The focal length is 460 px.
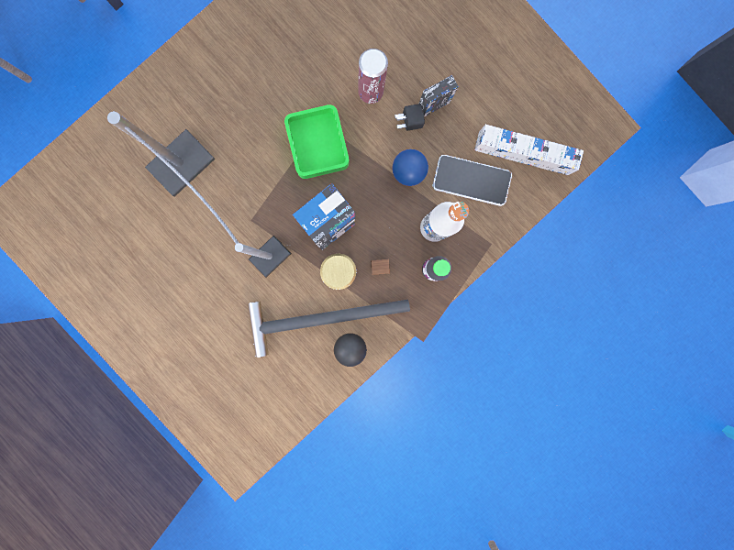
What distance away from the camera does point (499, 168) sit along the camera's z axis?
97.2 cm

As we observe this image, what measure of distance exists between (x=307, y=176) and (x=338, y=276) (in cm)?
24.0

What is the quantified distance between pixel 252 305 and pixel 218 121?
0.390 metres

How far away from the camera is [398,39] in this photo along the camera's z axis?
976mm

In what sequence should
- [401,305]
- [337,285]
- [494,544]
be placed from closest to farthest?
[337,285]
[401,305]
[494,544]

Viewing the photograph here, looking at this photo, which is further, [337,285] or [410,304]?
[410,304]

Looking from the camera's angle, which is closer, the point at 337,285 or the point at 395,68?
the point at 337,285

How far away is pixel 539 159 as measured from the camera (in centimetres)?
93.2

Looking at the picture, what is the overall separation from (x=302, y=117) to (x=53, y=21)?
1.542m

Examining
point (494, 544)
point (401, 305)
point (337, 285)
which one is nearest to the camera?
point (337, 285)

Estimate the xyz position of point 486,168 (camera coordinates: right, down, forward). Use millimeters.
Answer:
(250, -224, 970)

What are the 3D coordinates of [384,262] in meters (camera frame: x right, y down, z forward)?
(0.037, -0.025, 0.953)

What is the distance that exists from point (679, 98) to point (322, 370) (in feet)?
6.183

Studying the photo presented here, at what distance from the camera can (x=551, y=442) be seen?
1.853m

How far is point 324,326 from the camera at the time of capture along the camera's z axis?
0.964m

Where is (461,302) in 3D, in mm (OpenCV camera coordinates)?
(375, 112, 1849)

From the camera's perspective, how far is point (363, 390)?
183.4cm

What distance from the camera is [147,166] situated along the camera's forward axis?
94.3 centimetres

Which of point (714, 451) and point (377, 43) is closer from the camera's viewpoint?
point (377, 43)

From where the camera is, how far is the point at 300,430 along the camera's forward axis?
960mm

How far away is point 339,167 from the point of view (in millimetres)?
941

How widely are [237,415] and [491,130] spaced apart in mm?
778

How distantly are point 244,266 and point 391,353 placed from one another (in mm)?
355
